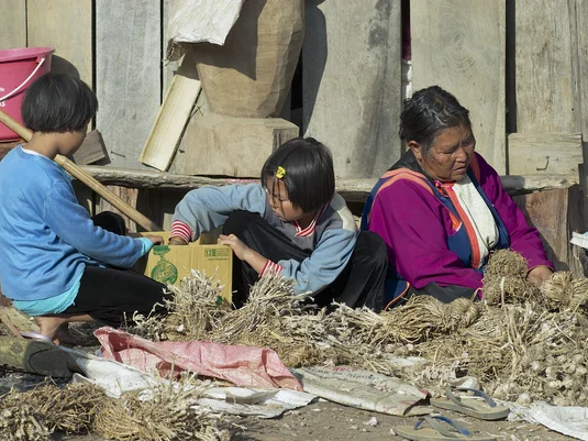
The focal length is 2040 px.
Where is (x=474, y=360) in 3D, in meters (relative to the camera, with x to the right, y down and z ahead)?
(0.71, 0.55, 7.99)

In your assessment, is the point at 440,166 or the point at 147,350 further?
the point at 440,166

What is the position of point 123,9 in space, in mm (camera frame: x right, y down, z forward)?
(-921, -1141, 11034)

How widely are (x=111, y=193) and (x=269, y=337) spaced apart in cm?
189

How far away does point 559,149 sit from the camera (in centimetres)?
1060

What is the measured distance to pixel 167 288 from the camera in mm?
8559

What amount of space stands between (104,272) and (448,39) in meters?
3.04

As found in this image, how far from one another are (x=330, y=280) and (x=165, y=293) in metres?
0.78

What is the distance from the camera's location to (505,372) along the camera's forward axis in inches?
305

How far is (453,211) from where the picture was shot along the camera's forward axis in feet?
30.8

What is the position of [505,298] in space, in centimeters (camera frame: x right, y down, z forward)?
(88, 33, 853)

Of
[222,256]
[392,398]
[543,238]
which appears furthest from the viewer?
[543,238]

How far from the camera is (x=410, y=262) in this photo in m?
9.11

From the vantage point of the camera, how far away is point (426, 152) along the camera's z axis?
30.5 feet

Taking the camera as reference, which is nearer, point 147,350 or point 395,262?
point 147,350

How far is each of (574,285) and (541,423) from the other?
1.72m

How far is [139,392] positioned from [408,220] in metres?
2.81

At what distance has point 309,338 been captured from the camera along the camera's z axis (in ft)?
27.1

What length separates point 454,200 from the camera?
945 centimetres

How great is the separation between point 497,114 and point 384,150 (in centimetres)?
64

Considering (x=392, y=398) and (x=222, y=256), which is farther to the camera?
(x=222, y=256)

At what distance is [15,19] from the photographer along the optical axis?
11280 mm

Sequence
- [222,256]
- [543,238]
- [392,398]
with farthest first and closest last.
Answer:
1. [543,238]
2. [222,256]
3. [392,398]
